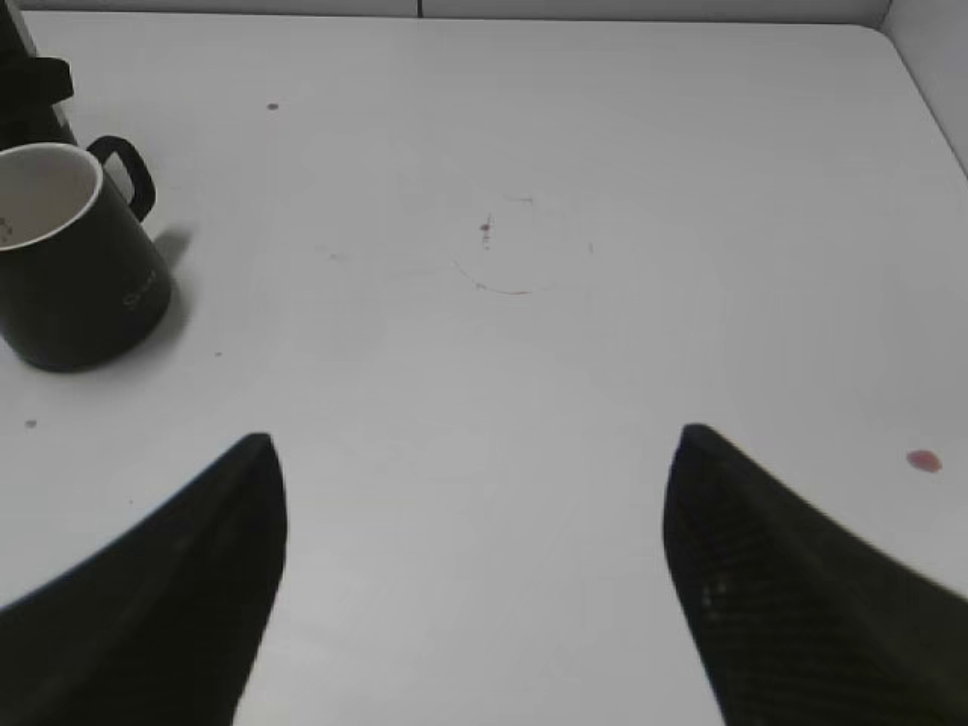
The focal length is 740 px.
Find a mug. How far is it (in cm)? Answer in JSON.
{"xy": [76, 257], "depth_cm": 35.0}
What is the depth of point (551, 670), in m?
0.306
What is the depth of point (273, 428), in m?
0.379
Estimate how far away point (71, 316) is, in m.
0.369
